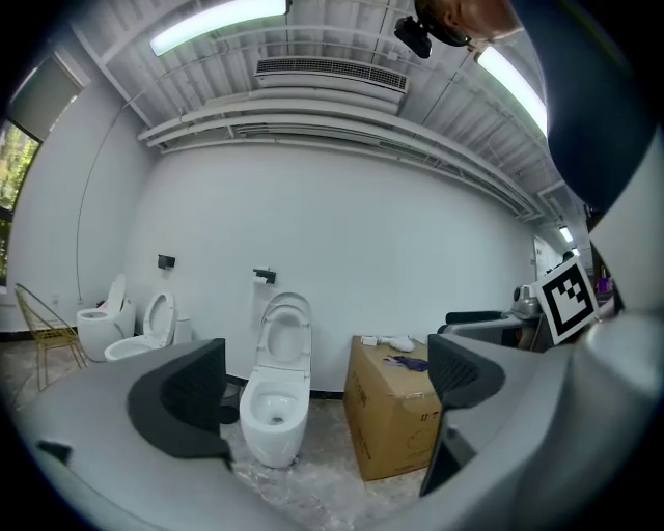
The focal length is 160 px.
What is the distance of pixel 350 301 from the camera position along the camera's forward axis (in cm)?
131.3

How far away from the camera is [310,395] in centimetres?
117.6

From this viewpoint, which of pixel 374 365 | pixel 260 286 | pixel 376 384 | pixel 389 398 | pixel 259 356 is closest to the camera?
pixel 389 398

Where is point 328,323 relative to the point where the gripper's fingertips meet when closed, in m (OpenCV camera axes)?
(-0.049, 0.428, 1.163)

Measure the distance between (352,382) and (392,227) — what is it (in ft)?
4.569

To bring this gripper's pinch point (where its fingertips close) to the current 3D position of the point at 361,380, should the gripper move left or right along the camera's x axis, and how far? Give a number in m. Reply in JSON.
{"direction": "right", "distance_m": 0.170}

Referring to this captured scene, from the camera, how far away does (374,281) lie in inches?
53.42

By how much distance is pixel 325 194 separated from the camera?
140.9cm

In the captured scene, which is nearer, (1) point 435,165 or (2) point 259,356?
(2) point 259,356

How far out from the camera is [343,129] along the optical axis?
1.285m

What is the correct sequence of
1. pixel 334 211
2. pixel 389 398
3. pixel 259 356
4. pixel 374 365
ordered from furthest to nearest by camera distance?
pixel 334 211 > pixel 259 356 > pixel 374 365 > pixel 389 398

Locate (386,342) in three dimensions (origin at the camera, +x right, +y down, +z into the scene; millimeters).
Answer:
(418, 606, 1128)

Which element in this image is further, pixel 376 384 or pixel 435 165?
pixel 435 165

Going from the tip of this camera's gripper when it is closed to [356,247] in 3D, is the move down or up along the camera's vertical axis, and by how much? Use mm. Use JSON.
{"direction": "up", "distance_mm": 218}

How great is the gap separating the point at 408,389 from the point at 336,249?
3.620 feet

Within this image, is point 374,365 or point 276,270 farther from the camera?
point 276,270

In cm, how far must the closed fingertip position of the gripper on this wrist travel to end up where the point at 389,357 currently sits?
99.2

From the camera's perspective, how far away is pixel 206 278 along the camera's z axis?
3.933 ft

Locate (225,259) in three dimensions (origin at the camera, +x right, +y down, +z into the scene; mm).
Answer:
(-957, -54, 1239)

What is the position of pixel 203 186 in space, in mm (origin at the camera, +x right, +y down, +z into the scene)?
(-1381, -854, 1289)

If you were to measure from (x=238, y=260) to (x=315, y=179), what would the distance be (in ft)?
3.446

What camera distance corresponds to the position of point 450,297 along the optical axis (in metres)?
1.433

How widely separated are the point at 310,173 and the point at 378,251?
101.0cm

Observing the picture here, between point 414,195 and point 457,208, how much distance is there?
649 mm

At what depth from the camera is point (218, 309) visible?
1.180 metres

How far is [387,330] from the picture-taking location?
1318mm

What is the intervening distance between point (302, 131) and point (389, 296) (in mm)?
1886
